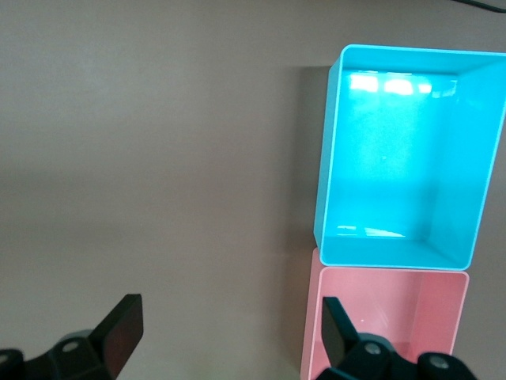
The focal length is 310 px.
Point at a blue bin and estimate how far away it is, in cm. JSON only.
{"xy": [415, 115], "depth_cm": 52.4}
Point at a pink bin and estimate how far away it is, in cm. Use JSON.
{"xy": [409, 306], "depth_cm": 60.1}
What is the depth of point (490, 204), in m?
0.560
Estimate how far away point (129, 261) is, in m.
0.576
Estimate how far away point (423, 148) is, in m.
0.537
